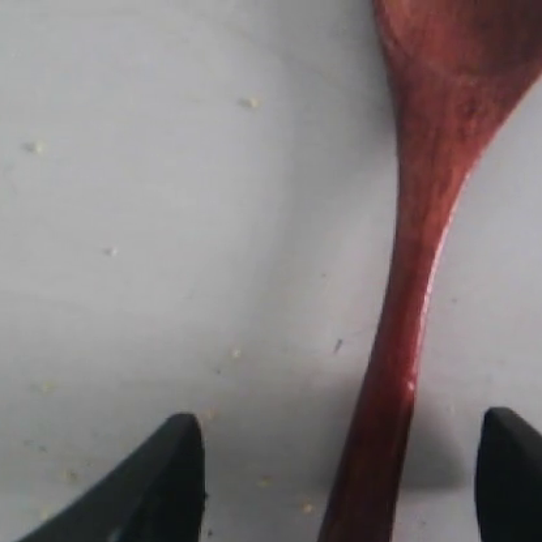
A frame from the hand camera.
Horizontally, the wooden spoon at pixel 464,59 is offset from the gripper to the right.
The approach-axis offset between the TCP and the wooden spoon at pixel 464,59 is 0.017 m.
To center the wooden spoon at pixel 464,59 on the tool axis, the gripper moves 0.022 m to the right and 0.070 m up.
